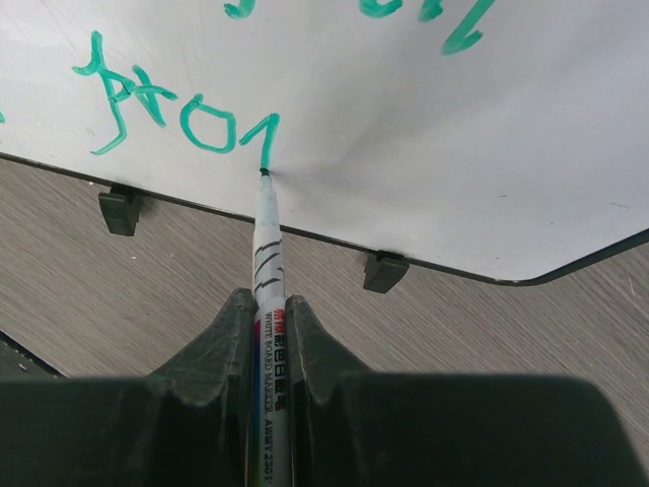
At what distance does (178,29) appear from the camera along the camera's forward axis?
11.4 centimetres

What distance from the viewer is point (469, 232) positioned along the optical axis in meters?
0.189

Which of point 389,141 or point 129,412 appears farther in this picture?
point 389,141

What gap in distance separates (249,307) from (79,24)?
9.4 cm

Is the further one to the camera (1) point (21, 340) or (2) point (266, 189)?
(1) point (21, 340)

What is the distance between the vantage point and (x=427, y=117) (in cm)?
12.9

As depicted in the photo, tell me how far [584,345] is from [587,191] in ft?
0.554

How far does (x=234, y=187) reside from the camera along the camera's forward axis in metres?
0.191

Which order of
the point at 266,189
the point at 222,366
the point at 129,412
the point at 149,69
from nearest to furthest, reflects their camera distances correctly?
the point at 129,412 < the point at 222,366 < the point at 149,69 < the point at 266,189

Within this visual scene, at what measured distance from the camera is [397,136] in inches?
5.48

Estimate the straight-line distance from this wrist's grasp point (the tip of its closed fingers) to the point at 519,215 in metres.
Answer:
0.097

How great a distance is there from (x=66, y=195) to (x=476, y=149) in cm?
22.0

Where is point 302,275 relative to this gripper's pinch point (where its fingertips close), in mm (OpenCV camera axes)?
(5, -1, 111)

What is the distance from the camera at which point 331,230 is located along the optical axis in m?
0.213

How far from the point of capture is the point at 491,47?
104 millimetres

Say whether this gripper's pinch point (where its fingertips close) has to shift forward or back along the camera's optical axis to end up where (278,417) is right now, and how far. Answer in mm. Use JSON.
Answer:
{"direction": "back", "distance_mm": 48}

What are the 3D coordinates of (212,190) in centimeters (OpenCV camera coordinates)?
(-5.2, -2.4, 19.8)

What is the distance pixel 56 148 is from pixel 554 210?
0.680ft

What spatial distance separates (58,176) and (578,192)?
0.821 feet

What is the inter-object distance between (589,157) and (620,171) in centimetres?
1.1

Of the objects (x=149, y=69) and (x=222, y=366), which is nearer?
(x=222, y=366)

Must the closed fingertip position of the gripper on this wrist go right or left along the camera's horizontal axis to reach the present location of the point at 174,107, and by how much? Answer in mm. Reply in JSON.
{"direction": "left", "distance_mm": 33}

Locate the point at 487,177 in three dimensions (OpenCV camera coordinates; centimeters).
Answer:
(5.3, -2.2, 15.1)

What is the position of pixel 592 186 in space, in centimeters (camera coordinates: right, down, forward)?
(8.3, -1.8, 14.5)

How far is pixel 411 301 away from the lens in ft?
0.873

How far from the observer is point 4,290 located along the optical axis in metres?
0.259

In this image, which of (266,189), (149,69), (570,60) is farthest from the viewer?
(266,189)
